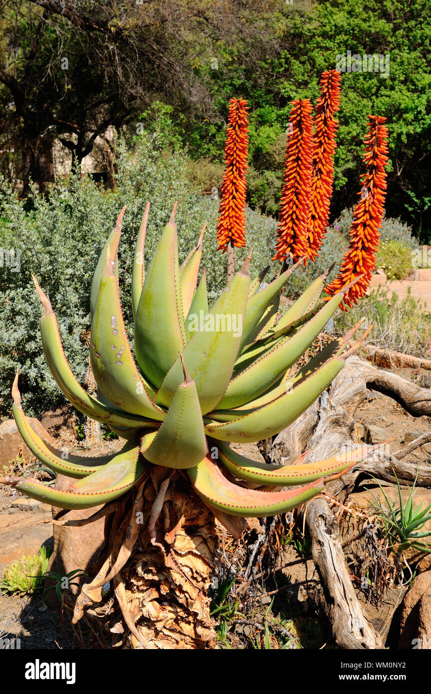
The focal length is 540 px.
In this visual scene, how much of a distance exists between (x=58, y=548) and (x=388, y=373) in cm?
303

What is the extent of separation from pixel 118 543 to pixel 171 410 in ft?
2.16

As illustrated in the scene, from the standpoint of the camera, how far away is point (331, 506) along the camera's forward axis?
3.06 meters

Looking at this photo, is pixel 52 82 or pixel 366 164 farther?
pixel 52 82

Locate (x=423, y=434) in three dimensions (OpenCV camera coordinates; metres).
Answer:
(1.47, 0.62, 3.82)

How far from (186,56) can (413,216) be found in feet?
32.1

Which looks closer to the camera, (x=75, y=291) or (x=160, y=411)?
(x=160, y=411)

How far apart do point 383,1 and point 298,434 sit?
2028 cm

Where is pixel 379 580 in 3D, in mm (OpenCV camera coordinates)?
(903, 1283, 2977)

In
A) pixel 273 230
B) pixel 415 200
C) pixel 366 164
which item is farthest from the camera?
pixel 415 200

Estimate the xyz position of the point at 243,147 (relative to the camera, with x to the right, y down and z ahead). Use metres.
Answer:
(0.15, -1.05, 2.86)

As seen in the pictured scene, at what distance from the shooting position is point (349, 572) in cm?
291

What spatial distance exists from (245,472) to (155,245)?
4.13m

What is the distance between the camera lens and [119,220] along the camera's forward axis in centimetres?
175

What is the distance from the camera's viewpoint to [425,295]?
10719mm

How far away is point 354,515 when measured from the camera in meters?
2.58

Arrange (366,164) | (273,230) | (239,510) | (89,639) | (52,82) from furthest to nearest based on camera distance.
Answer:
(52,82)
(273,230)
(366,164)
(89,639)
(239,510)

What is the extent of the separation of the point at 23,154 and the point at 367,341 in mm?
14596

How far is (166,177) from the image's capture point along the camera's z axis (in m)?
6.25

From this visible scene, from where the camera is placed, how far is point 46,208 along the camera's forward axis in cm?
548

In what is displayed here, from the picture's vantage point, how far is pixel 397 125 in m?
17.9

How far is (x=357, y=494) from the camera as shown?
3857mm
